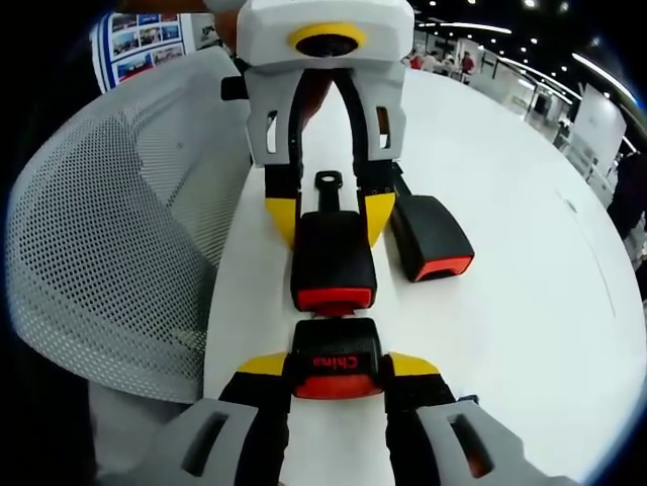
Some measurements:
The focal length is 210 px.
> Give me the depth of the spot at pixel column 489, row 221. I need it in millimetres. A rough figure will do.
193 millimetres
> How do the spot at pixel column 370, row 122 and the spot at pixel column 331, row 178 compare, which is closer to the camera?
the spot at pixel column 370, row 122
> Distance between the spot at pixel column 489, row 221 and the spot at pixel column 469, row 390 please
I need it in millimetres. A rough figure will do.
180 millimetres
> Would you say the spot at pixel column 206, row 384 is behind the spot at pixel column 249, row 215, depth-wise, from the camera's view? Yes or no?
no
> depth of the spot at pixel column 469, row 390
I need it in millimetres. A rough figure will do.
106 millimetres
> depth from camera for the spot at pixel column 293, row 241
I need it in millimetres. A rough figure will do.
156 millimetres
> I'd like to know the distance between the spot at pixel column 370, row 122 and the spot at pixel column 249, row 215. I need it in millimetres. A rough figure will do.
145 millimetres
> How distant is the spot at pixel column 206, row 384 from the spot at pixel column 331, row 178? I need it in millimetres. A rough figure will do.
225 millimetres
